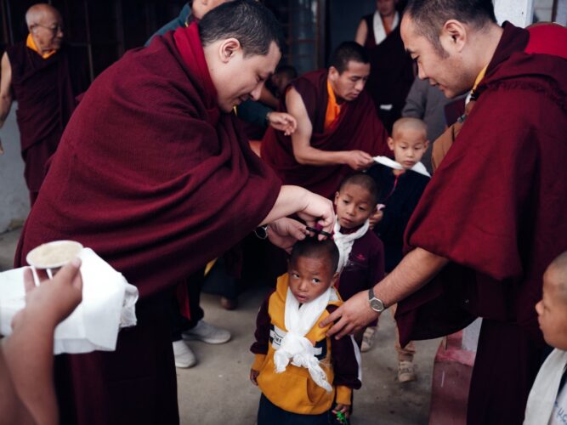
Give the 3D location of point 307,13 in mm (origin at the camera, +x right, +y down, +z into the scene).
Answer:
(247, -2064, 5848)

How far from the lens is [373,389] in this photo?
9.37 feet

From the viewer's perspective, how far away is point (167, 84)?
1.67 meters

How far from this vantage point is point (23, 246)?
1854 mm

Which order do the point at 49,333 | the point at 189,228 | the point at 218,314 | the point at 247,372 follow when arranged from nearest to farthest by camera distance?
1. the point at 49,333
2. the point at 189,228
3. the point at 247,372
4. the point at 218,314

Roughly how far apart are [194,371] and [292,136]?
1.49 metres

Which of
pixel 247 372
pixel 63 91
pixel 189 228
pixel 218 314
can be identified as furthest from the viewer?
pixel 63 91

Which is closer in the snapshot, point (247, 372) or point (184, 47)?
point (184, 47)

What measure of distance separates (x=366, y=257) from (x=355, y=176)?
38 centimetres

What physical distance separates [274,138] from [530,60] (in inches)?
87.8

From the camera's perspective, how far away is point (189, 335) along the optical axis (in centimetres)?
331

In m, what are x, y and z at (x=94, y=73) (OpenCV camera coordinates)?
(-1.72, -1.26, 5.14)

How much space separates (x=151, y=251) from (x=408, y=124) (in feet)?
6.67

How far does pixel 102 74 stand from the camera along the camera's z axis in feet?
5.91

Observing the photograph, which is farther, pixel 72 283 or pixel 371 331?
pixel 371 331

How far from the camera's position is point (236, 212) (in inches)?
65.3

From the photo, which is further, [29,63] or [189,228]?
[29,63]

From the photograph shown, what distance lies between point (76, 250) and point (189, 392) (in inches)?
76.6

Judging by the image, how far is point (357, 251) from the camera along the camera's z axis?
8.39ft

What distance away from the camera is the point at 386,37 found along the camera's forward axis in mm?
5109

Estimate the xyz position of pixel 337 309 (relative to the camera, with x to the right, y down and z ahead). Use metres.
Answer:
(0.19, 0.34, 1.97)

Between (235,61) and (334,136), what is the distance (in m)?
1.75

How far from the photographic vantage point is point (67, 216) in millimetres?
1675
